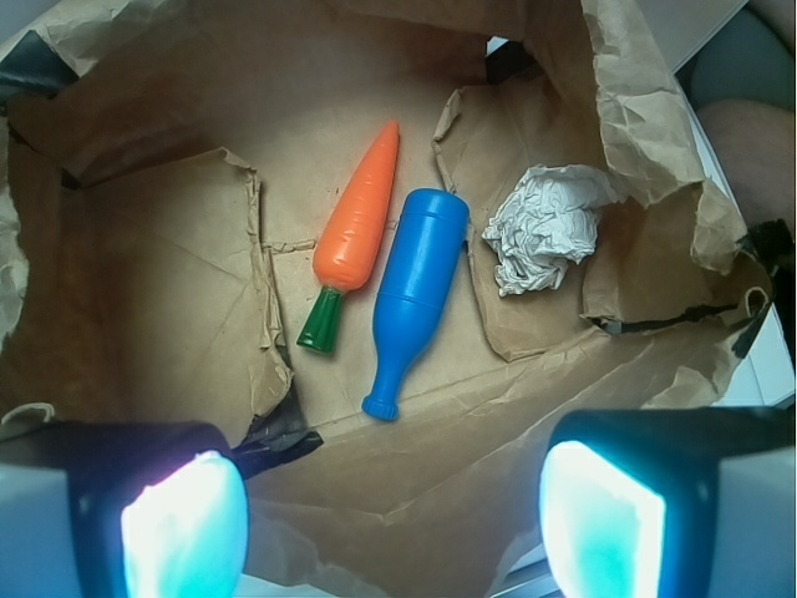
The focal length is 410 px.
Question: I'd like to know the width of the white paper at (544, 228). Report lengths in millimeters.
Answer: 42

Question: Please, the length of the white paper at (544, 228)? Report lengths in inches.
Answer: 2.8

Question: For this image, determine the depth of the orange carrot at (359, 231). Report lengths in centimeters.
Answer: 20.0

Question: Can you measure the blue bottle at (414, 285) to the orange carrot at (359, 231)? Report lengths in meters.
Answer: 0.038

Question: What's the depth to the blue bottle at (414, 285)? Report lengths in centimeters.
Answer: 19.0

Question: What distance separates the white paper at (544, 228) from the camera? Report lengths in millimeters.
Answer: 180

